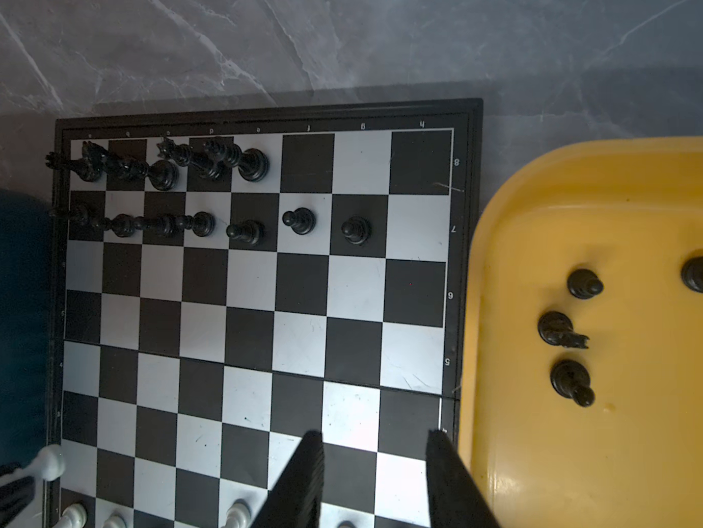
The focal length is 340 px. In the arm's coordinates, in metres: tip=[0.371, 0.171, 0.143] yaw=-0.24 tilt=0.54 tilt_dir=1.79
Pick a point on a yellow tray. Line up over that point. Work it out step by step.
Yellow tray: at (690, 485)
Going straight down, the gripper lands at: (419, 347)
Gap right in the picture ~ 0.142 m
Gap up in the picture ~ -0.065 m
Picture right, in the arm's axes = (cos(yaw), sin(yaw)) = (cos(-0.24), sin(-0.24)) = (0.971, -0.238)
Picture up, in the arm's axes = (-sin(yaw), cos(yaw)) = (0.238, 0.971)
Move = gap right * picture right + gap up * picture up = 0.142 * (0.971, -0.238) + (-0.065) * (0.238, 0.971) = (0.122, -0.097) m
New position = tip + move = (0.371, 0.171) + (0.122, -0.097) = (0.493, 0.074) m
Length of the move = sqrt(0.122**2 + (-0.097)**2) = 0.156 m
Lined up already (within 0.02 m)? 0.156 >= 0.02, so no
